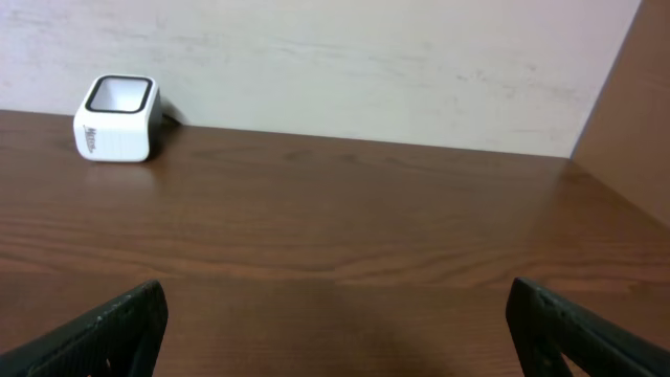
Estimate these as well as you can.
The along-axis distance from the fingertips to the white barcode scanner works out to 351mm.
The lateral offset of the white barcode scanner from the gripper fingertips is 270mm to the left.
